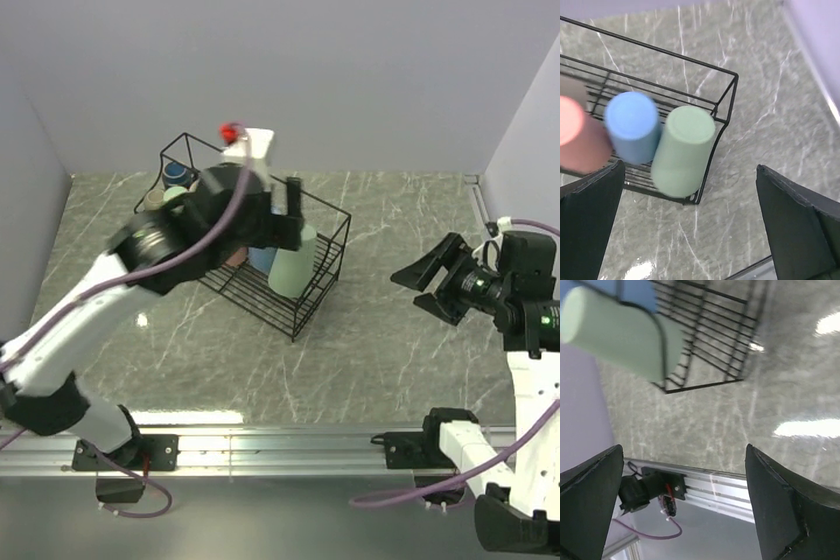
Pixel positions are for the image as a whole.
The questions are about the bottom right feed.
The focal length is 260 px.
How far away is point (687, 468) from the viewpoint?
0.641 meters

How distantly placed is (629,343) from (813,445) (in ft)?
0.979

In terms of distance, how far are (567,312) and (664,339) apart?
10.7 cm

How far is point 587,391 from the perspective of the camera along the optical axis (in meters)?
0.885

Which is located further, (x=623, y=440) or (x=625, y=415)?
(x=623, y=440)

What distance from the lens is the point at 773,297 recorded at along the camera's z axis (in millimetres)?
391

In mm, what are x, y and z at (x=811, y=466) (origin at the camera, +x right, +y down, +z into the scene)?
(171, 72, 408)

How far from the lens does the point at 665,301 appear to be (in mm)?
561

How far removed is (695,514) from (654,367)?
17.81 inches

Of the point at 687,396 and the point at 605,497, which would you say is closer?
the point at 605,497

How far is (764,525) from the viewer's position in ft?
0.353

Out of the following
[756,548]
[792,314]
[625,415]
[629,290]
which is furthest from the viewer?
[625,415]

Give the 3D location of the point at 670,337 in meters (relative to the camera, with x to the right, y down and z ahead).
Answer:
(-0.036, -0.101, 0.319)

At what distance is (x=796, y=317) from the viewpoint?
374 mm

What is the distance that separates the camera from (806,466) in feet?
1.359

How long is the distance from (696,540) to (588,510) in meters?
0.646

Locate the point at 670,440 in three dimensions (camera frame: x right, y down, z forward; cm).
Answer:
(-7.5, 5.3, 66.9)

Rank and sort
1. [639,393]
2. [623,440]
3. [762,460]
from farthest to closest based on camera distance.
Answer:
1. [623,440]
2. [639,393]
3. [762,460]

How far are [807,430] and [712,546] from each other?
0.403 metres

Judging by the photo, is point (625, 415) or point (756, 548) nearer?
point (756, 548)

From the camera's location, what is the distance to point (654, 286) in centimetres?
58.0

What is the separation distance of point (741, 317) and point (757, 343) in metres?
0.053

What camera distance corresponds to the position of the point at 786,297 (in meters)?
0.376
